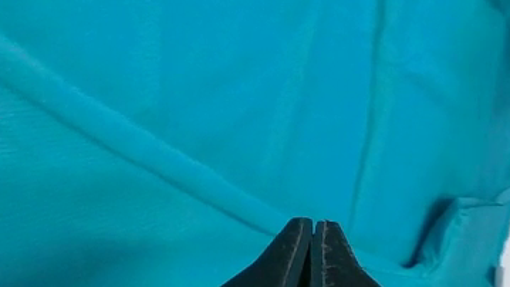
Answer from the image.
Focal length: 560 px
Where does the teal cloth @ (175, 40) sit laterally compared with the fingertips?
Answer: 0.048 m left
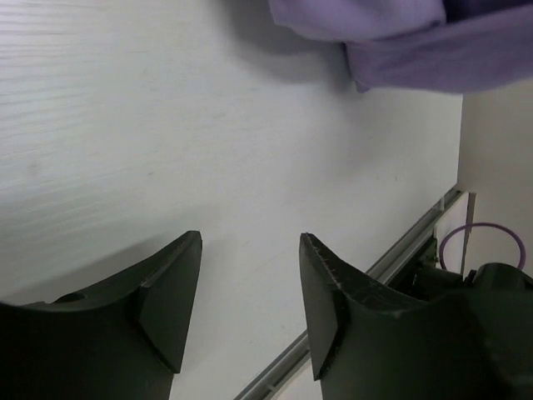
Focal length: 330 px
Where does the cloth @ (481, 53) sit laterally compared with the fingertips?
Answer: 0.137 m right
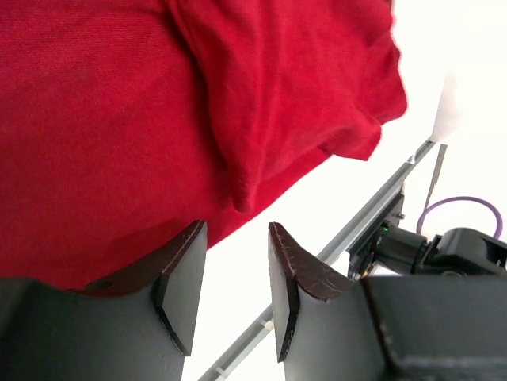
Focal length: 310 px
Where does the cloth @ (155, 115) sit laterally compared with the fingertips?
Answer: 0.034 m left
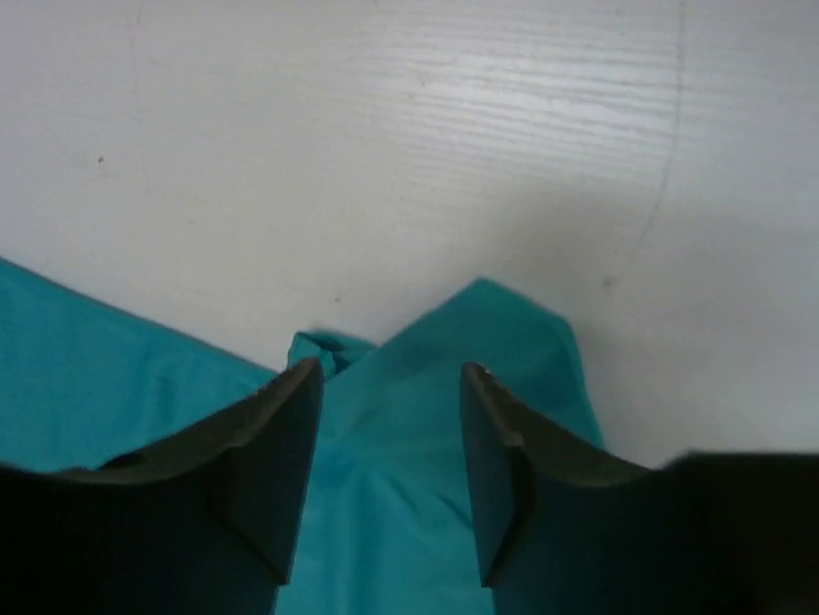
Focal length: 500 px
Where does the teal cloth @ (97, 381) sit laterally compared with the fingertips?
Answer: 0.188 m left
